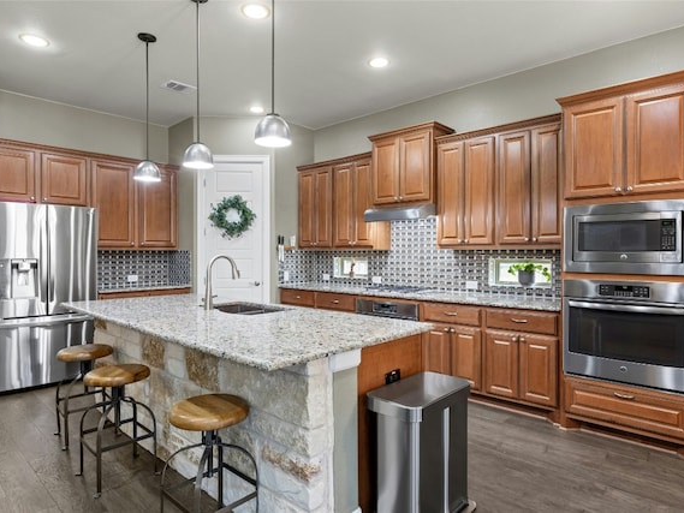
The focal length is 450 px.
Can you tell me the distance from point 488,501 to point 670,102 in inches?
107

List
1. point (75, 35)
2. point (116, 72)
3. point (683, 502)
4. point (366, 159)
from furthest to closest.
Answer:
1. point (366, 159)
2. point (116, 72)
3. point (75, 35)
4. point (683, 502)

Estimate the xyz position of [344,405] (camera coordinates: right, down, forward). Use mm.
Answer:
(11, 679, 2041)

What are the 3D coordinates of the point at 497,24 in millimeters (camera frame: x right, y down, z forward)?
(1165, -1741, 3363)

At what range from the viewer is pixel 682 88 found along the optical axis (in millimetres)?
2860

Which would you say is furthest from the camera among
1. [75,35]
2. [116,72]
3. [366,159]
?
[366,159]

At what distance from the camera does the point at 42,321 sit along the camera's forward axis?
438 cm

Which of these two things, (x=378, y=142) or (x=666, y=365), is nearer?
(x=666, y=365)

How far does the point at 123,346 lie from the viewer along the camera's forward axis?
3311mm

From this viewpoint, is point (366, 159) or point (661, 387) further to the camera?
point (366, 159)

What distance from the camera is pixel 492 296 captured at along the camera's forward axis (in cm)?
421

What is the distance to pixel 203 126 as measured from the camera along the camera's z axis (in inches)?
218

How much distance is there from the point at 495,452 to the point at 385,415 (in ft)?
4.47

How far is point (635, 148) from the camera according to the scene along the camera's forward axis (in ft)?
9.95

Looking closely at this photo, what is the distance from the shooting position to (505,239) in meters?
4.01

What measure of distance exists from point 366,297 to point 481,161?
1765 mm

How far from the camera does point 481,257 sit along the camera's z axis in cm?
447

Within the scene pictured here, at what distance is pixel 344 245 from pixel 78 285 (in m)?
2.89

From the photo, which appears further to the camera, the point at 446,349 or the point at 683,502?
the point at 446,349

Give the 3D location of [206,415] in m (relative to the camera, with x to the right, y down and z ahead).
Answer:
(-0.60, 0.70, 1.97)

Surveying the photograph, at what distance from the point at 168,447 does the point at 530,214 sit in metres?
3.29

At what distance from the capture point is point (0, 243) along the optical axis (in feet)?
13.7

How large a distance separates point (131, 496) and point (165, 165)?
13.9ft
